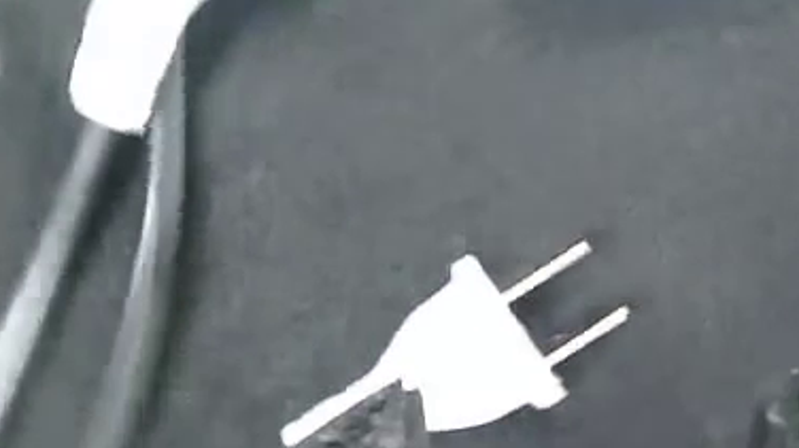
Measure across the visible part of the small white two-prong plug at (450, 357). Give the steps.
Physical span ≈ 2.2 cm
Opposite edges: (434, 294), (469, 428)
Span in pixels = √((469 − 434)² + (428 − 294)²) = 138 px
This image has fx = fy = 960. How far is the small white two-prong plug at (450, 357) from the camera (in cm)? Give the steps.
Distance from the camera = focal length × physical span / span in pixels = 960 × 2.2 / 138 = 15.3 cm
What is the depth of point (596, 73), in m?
0.15
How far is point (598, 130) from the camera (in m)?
0.15
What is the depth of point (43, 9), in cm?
13.1
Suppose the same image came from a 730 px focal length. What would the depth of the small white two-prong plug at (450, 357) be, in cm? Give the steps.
Distance from the camera = focal length × physical span / span in pixels = 730 × 2.2 / 138 = 11.6 cm
